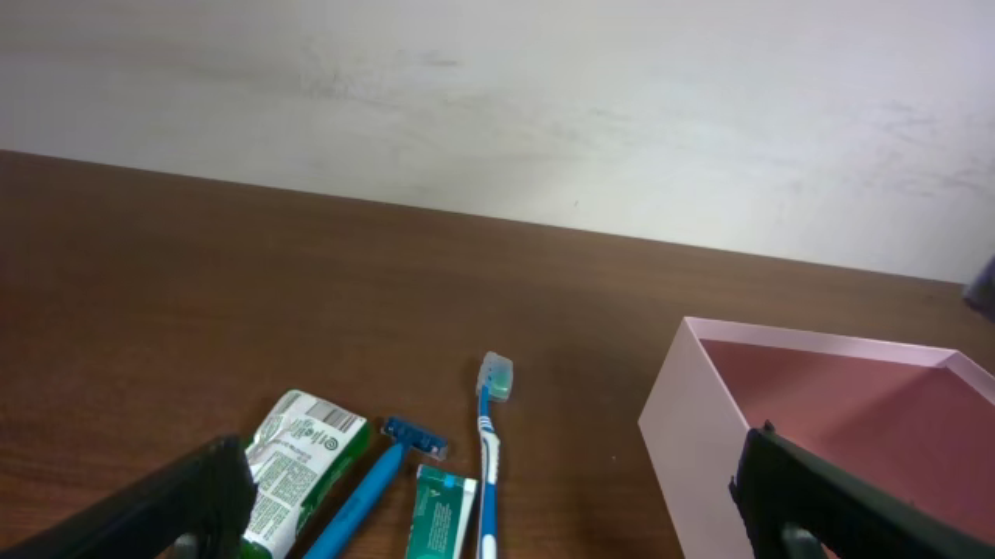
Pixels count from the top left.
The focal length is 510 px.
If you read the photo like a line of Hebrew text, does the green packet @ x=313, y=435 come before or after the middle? After
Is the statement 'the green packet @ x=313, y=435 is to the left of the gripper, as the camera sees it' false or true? True
